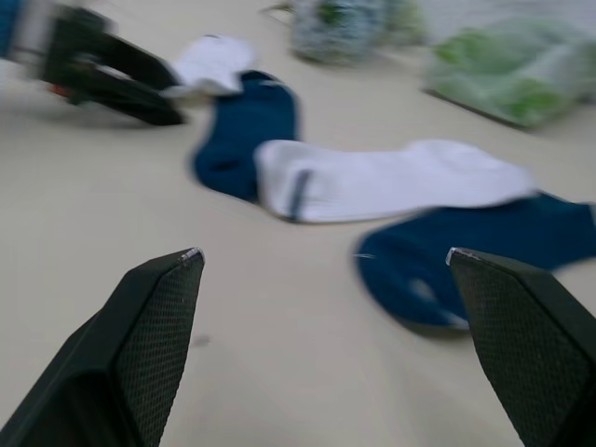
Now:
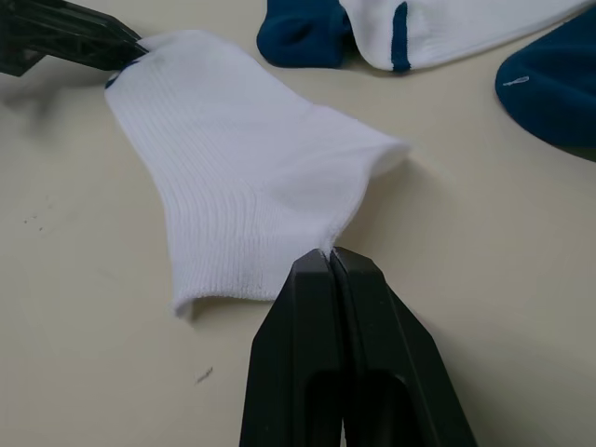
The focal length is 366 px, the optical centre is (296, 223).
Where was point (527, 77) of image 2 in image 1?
[372, 255]
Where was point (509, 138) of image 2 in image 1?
[350, 295]
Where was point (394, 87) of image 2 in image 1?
[282, 231]
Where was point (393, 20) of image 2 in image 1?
[294, 179]
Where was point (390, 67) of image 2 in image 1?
[282, 214]
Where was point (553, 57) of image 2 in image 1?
[393, 243]
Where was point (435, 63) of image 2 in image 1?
[318, 221]
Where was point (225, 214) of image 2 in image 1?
hidden
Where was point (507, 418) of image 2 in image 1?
out of view
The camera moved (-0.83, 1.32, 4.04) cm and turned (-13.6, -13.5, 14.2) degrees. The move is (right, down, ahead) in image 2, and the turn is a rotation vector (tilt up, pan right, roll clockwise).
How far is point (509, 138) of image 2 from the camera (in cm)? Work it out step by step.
In image 1: (350, 295)
Lens distortion: small
With the camera's turn undone = (350, 295) rotated by (13.6, 13.5, -14.2) degrees = (447, 182)
Shift in x = 447 - 509 = -62 px
Pixels from centre = 447 - 296 = 151 px
Depth = (focal length × move right - pixels from centre × move ahead) / shift = (366 × (-0.83) - 151 × 4.04) / (-62) = (-303.78 - 610.04) / (-62) = -913.82 / (-62) = 14.7 cm
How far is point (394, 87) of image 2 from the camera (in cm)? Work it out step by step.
In image 1: (282, 231)
Lens distortion: small
With the camera's turn undone = (282, 231) rotated by (13.6, 13.5, -14.2) degrees = (361, 135)
Shift in y = 135 - 87 = 48 px
Pixels from centre = 135 - 223 = -88 px
Depth = (focal length × move down - pixels from centre × move ahead) / shift = (366 × 1.32 - (-88) × 4.04) / 48 = (483.12 - (-355.52)) / 48 = 838.64 / 48 = 17.5 cm
